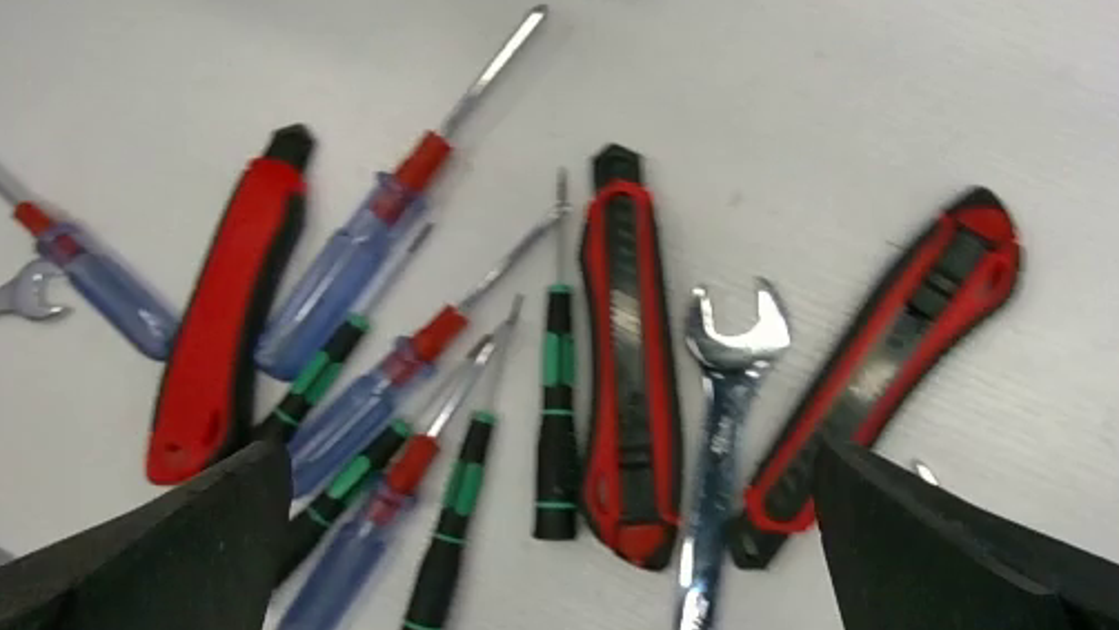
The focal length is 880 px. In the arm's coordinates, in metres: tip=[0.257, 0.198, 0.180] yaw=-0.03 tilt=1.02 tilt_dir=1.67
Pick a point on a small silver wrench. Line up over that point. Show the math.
Small silver wrench: at (21, 297)
Spot straight below the gripper: (649, 471)
Error right in the image ≈ -0.285 m
Error up in the image ≈ 0.080 m
Image right, in the arm's axes = (cos(yaw), sin(yaw)) = (cos(-0.03), sin(-0.03)) = (1.000, -0.030)
Image up, in the arm's axes = (-sin(yaw), cos(yaw)) = (0.030, 1.000)
Move = error right × image right + error up × image up = -0.285 × (1.000, -0.030) + 0.080 × (0.030, 1.000) = (-0.283, 0.089) m
New position = tip + move = (0.257, 0.198) + (-0.283, 0.089) = (-0.026, 0.287) m
Length of the move = √((-0.283)² + 0.089²) = 0.297 m
Lined up already (within 0.02 m)? 0.297 ≥ 0.02, so no
